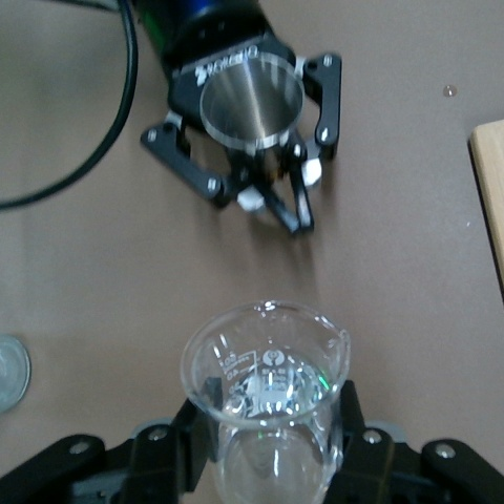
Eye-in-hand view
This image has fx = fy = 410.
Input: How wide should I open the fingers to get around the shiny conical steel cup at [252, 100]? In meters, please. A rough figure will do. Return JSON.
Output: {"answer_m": 0.05}
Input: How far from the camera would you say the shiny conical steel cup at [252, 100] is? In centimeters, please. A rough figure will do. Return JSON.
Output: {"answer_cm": 20}
